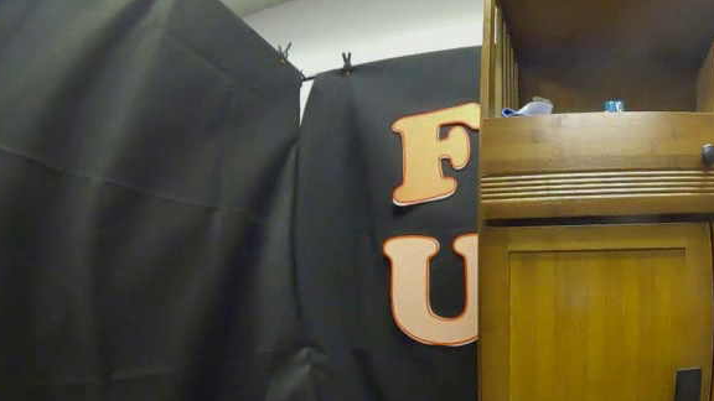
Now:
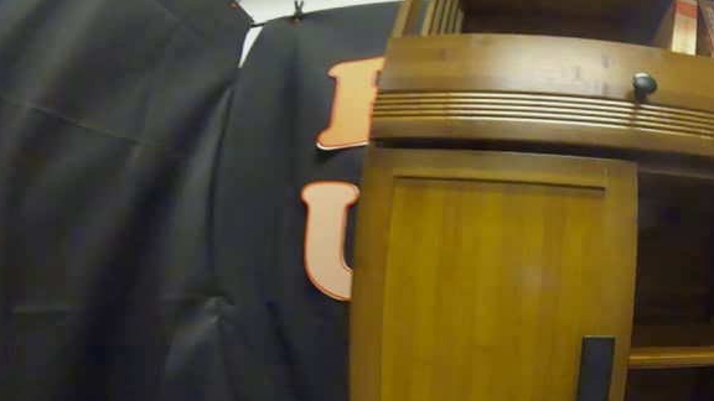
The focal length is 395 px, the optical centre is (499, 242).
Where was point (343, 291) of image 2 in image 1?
[433, 336]
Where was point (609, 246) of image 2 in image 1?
[691, 296]
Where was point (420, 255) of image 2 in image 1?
[539, 316]
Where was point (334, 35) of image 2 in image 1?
[388, 87]
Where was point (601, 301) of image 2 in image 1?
[689, 341]
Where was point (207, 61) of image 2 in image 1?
[267, 120]
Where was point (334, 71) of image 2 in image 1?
[396, 125]
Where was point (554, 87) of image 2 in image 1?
[634, 162]
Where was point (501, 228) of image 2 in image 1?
[604, 289]
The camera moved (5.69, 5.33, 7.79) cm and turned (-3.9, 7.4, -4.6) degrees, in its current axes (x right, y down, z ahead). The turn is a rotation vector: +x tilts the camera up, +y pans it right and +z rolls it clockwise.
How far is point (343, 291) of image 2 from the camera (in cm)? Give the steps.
Match in image 1: (433, 336)
Lens distortion: too large to triangulate
Depth by eye ≈ 86.2 cm
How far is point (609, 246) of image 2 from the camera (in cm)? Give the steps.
Match in image 1: (691, 296)
Lens distortion: too large to triangulate
Depth by eye ≈ 37.6 cm
